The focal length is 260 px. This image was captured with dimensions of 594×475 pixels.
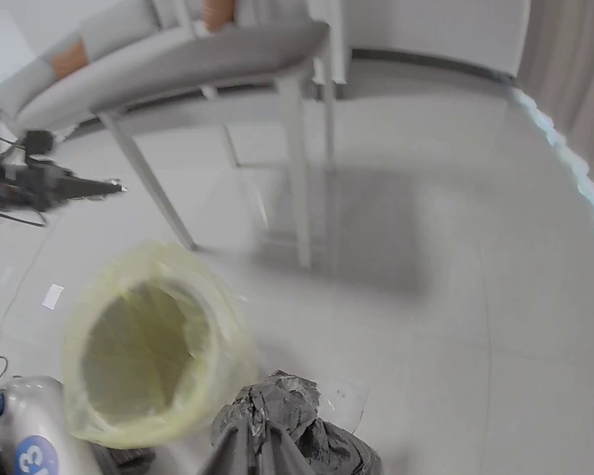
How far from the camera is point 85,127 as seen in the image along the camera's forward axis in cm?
166.6

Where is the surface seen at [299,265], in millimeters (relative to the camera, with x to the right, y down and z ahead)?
(6, 67, 617)

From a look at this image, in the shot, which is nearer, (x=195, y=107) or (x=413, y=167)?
(x=195, y=107)

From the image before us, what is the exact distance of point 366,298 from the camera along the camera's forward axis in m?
0.55

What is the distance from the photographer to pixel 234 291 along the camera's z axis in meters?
0.59

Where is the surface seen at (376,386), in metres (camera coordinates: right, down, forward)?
(0.162, 0.273, 0.431)

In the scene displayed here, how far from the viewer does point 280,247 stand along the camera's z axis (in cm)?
65.9

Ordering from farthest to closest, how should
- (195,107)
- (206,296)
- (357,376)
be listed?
(357,376)
(195,107)
(206,296)

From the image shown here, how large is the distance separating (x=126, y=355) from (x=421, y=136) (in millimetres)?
1140

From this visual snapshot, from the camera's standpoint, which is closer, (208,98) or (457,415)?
(208,98)

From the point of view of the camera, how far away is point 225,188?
0.83m

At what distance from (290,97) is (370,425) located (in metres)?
0.53

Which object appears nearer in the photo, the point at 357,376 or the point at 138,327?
the point at 138,327

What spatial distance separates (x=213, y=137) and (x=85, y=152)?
3.290 ft

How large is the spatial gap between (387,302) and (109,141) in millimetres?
1715

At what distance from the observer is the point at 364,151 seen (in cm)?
90.1

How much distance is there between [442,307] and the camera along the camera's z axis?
20.69 inches

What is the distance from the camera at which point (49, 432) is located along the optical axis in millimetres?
181

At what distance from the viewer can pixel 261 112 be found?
0.34m

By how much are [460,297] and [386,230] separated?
9.54 inches

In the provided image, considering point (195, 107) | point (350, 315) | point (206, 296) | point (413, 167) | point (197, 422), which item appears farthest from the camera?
point (413, 167)

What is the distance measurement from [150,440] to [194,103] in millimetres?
446

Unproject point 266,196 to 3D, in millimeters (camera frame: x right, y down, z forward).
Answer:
(-92, -126, 788)
